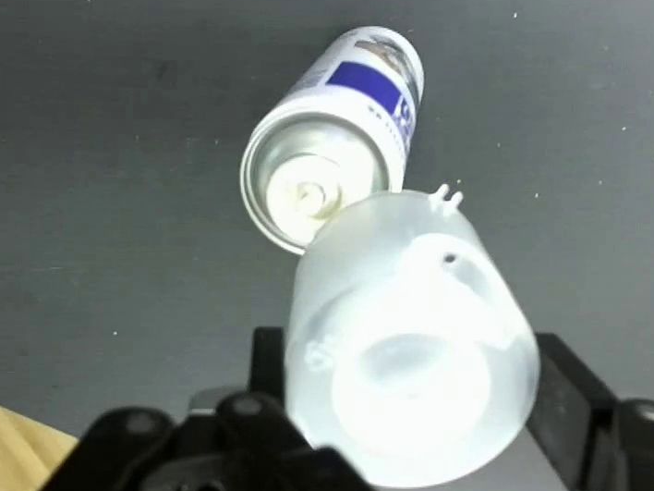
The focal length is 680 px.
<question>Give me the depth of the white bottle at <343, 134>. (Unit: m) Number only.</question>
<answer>0.24</answer>
